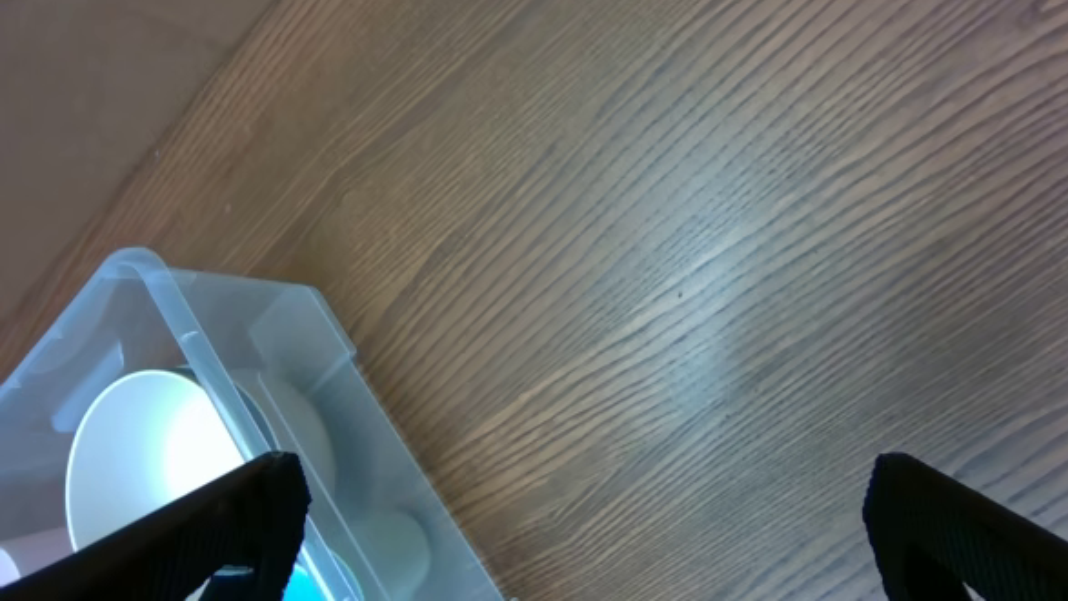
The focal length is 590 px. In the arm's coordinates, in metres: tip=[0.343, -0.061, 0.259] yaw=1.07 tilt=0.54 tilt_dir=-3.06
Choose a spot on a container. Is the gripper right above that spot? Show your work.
Container: pixel (244, 330)
Spot straight below the gripper: (723, 336)
Gap right in the picture ~ -0.290 m
Gap up in the picture ~ 0.000 m
Picture right, in the arm's axes = (cos(yaw), sin(yaw)) = (cos(1.07), sin(1.07)) = (0.480, 0.877)
Picture up, in the arm's axes = (-sin(yaw), cos(yaw)) = (-0.877, 0.480)
Move = gap right * picture right + gap up * picture up = -0.290 * (0.480, 0.877) + 0.000 * (-0.877, 0.480) = (-0.139, -0.254) m
Goal = tip + move = (0.343, -0.061) + (-0.139, -0.254) = (0.204, -0.315) m
Distance to move = sqrt((-0.139)**2 + (-0.254)**2) = 0.290 m
Lined up (within 0.02 m)? 0.290 >= 0.02, so no
